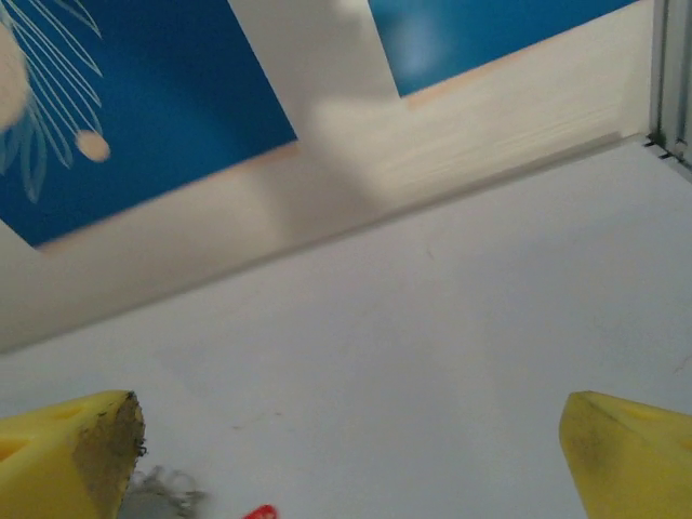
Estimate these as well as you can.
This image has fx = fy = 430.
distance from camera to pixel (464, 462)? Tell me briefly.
Estimated at 28.5 centimetres.
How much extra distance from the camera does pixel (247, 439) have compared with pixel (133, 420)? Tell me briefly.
Around 27.6 centimetres, I think.
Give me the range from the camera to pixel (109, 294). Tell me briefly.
It's 64.3 centimetres away.
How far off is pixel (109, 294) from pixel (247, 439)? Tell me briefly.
About 40.0 centimetres, straight-line.
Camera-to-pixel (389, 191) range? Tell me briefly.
53.5 centimetres or so.
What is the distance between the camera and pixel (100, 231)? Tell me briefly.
The camera is 57.1 centimetres from pixel (100, 231).
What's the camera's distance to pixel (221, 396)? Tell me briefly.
About 41.9 centimetres.
